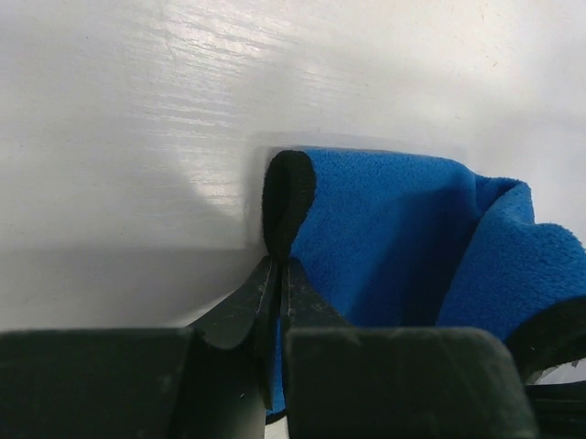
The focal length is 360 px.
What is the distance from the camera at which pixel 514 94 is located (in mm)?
209

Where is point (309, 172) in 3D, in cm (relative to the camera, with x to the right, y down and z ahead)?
(0.5, -1.9, 12.7)

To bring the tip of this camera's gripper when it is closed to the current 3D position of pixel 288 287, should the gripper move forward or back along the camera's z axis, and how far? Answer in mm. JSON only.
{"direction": "back", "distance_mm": 45}

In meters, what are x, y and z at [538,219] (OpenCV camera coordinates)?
(0.210, -0.005, 0.306)

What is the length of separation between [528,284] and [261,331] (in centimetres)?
9.6

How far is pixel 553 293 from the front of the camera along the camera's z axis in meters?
0.113

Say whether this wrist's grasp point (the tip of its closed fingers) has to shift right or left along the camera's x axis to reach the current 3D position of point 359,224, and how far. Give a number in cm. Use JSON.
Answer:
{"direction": "right", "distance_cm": 3.3}

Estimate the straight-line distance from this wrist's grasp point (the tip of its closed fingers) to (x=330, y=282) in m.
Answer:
0.022

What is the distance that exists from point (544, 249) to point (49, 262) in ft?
0.521

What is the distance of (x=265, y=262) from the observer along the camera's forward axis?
0.132 metres

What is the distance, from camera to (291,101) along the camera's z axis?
127mm

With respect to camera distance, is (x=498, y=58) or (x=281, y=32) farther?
(x=498, y=58)

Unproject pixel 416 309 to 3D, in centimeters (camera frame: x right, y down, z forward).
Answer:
(6.3, 4.4, 18.6)

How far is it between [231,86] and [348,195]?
6.0 centimetres

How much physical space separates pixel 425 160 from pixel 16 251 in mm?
155

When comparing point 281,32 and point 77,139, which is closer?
point 77,139

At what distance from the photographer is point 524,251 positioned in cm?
12.8

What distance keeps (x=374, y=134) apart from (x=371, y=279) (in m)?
0.065

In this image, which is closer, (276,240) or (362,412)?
(362,412)

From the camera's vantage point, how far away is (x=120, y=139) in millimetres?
100

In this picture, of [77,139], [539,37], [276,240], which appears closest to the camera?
[77,139]

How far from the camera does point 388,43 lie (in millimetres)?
141

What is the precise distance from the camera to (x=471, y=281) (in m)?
0.143

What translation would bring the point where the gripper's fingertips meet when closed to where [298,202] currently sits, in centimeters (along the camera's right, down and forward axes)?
(0.7, -2.4, -2.1)

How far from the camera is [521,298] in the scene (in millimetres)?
120

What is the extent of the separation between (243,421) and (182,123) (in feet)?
0.272

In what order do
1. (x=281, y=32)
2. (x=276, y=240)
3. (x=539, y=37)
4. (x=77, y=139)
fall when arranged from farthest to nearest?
(x=539, y=37)
(x=276, y=240)
(x=281, y=32)
(x=77, y=139)
